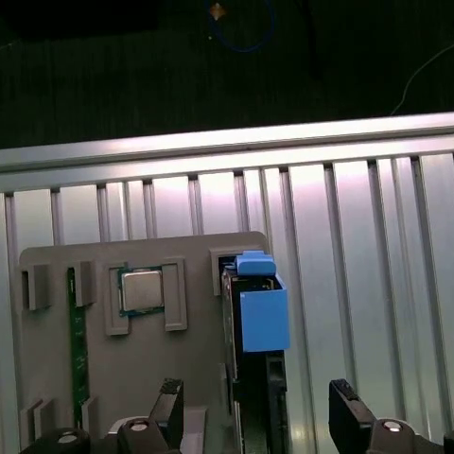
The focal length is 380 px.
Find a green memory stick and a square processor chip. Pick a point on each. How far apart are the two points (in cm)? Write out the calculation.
Green memory stick: pixel (78, 349), depth ≈ 28.8 cm
Square processor chip: pixel (143, 290), depth ≈ 30.0 cm
Gap in the image plane ≈ 6.5 cm
Depth gap = 30.0 - 28.8 = 1.2 cm
Total distance = sqrt(gap in the image plane^2 + depth gap^2) = sqrt(6.5^2 + 1.2^2) = 6.6 cm
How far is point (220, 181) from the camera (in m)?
0.324
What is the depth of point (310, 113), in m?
1.156
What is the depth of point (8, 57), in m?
1.123
